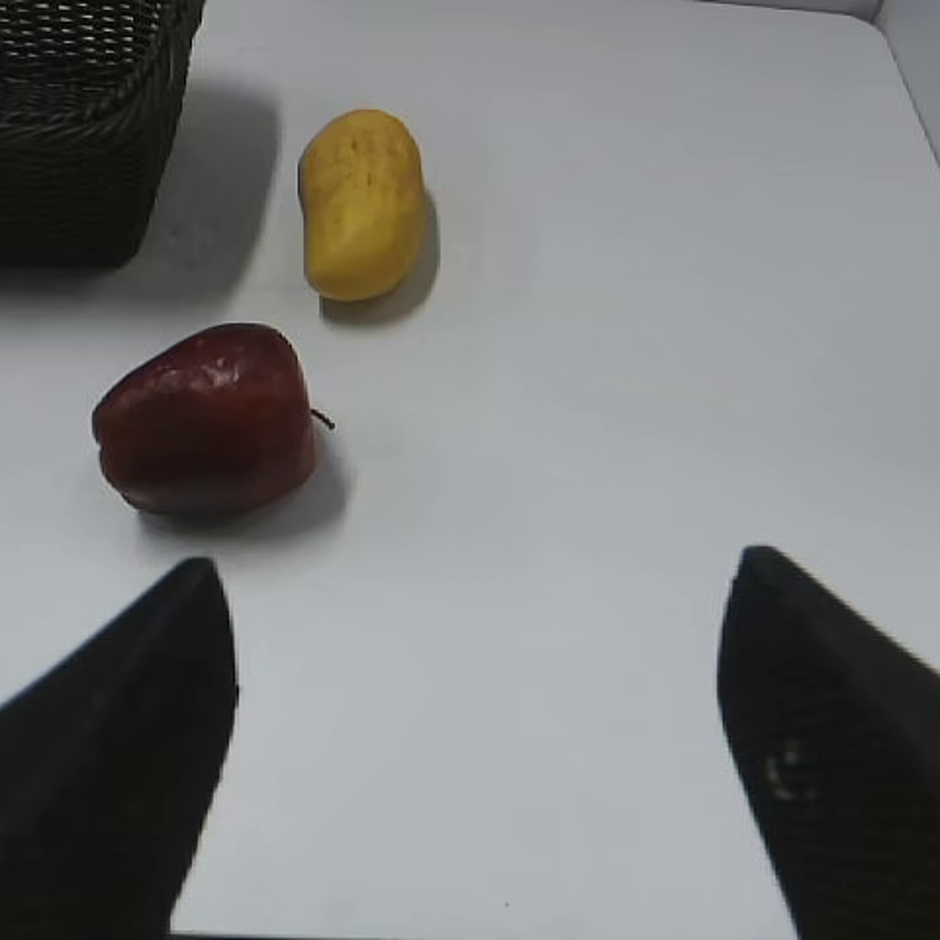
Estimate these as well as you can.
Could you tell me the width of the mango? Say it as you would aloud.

six centimetres

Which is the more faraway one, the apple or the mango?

the mango

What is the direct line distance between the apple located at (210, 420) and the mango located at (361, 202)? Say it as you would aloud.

fifteen centimetres

